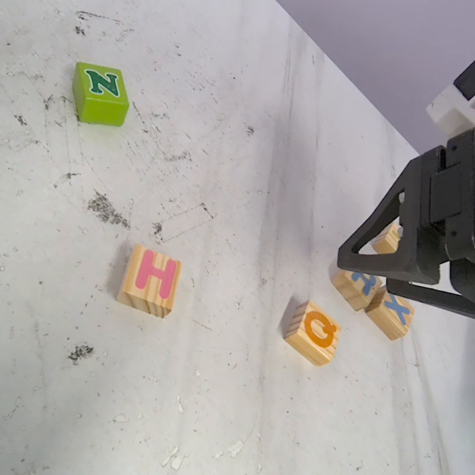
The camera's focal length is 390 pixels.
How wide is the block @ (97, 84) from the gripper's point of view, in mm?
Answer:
34 mm.
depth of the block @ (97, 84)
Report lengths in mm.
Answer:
247 mm.
